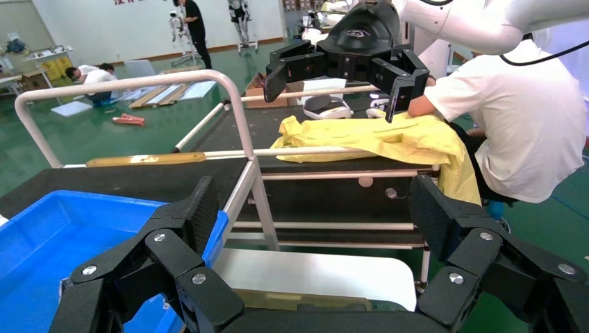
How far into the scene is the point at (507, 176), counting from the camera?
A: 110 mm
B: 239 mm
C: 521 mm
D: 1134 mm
D

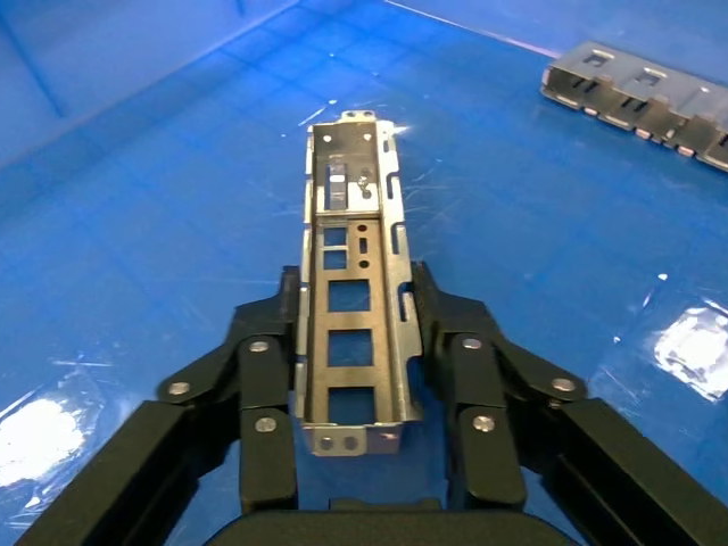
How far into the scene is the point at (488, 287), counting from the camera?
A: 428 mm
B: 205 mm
B

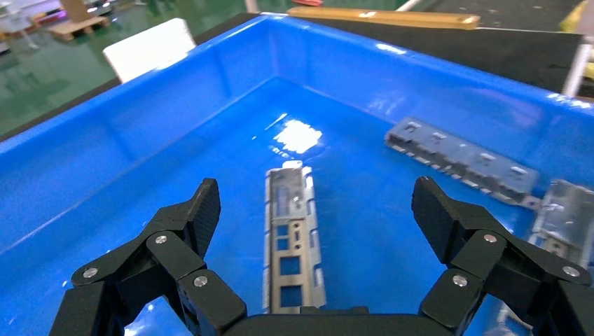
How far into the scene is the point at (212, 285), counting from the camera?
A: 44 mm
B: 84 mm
B

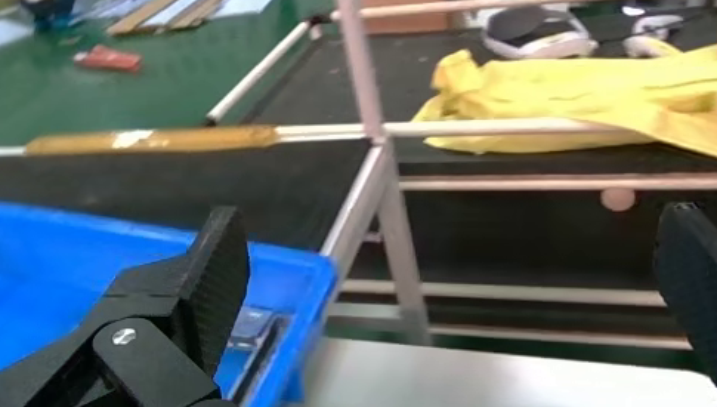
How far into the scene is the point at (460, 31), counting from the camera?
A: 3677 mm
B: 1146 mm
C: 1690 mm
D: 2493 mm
C

